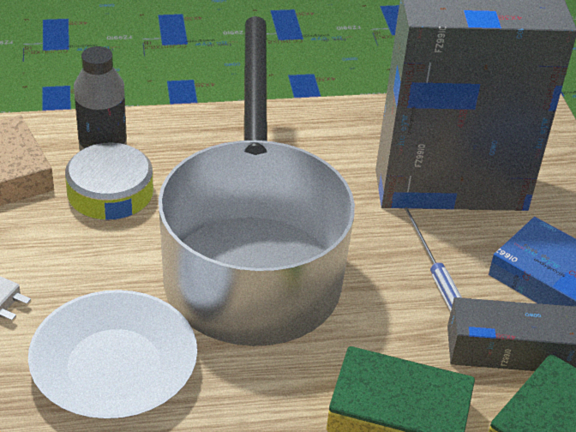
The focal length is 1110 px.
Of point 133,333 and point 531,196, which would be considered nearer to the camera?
point 133,333

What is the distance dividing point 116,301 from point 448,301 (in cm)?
29.7

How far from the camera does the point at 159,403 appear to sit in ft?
2.916

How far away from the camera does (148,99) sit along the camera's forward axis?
270.8cm

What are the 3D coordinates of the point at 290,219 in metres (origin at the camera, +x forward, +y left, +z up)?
(1.075, -0.002, -0.003)

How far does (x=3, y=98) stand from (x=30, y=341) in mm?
1827

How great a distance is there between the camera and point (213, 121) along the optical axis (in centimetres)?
120.1

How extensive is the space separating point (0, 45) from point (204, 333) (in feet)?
6.757

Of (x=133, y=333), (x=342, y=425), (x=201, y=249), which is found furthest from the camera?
(x=201, y=249)

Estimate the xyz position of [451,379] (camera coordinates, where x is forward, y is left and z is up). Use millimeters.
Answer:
(911, -133, -133)

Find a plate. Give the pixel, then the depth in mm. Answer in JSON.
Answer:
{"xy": [112, 354], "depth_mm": 945}

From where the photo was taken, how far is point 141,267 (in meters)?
1.030

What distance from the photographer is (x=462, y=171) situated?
3.552ft

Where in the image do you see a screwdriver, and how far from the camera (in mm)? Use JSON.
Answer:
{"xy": [438, 272], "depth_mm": 1029}

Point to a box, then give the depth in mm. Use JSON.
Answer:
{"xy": [5, 161], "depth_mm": 1084}

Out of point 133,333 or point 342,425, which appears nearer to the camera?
point 342,425

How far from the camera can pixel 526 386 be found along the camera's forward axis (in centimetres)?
91.7

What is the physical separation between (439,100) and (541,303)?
20.6 centimetres

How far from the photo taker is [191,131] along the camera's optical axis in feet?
3.888

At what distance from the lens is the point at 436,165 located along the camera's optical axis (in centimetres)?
107.6
